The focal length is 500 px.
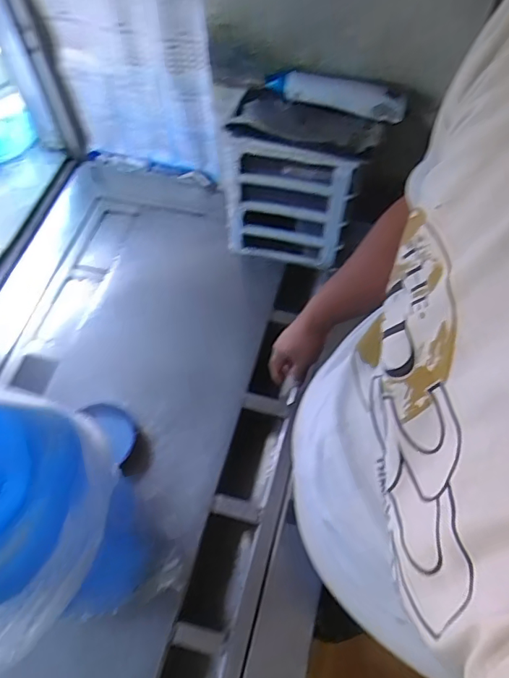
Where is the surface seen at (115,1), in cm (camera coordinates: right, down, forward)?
(-24.5, -59.5, 88.8)

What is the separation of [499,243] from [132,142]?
1047 mm

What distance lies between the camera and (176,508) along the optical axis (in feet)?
2.53

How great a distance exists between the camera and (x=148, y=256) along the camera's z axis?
1.04 m

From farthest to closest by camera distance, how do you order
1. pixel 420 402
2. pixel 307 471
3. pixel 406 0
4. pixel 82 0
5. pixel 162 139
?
pixel 162 139 > pixel 82 0 > pixel 406 0 > pixel 307 471 > pixel 420 402

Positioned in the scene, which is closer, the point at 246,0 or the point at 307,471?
the point at 307,471

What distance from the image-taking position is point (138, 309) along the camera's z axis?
0.99 m

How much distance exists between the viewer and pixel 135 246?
1058 millimetres

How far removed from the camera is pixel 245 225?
0.96 meters

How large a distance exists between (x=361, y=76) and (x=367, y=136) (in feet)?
0.34

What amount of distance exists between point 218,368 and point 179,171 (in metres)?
0.51

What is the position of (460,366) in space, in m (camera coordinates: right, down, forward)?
(0.115, 0.015, 0.282)

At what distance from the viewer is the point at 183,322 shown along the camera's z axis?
983mm

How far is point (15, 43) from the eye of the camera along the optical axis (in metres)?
0.99

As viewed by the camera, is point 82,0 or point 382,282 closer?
point 382,282

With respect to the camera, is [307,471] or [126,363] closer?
[307,471]

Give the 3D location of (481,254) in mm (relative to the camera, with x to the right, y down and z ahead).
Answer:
(121, -45, 268)

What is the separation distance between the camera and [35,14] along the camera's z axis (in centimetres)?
93.6

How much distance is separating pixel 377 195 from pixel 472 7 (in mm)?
314

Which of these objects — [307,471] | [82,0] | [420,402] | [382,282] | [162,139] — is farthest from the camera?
[162,139]

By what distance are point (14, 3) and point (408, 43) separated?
70.7 centimetres

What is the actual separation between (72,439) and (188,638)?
386 mm

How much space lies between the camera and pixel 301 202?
0.88 meters
